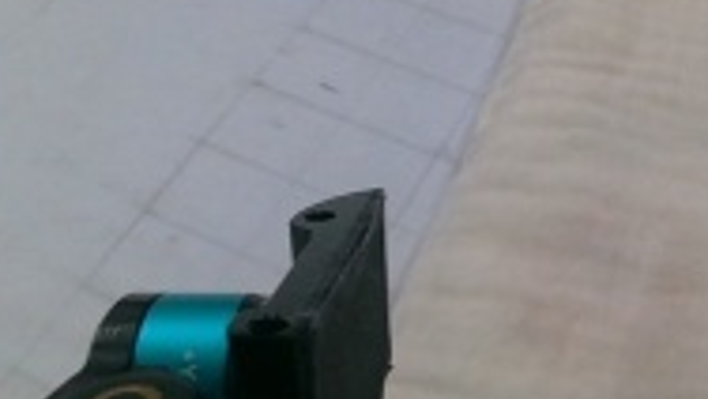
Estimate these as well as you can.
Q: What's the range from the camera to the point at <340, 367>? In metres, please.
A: 0.079 metres
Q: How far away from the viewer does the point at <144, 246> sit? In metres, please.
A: 0.175 metres
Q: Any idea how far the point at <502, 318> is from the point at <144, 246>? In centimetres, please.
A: 7.6 centimetres
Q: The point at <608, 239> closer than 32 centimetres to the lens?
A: yes
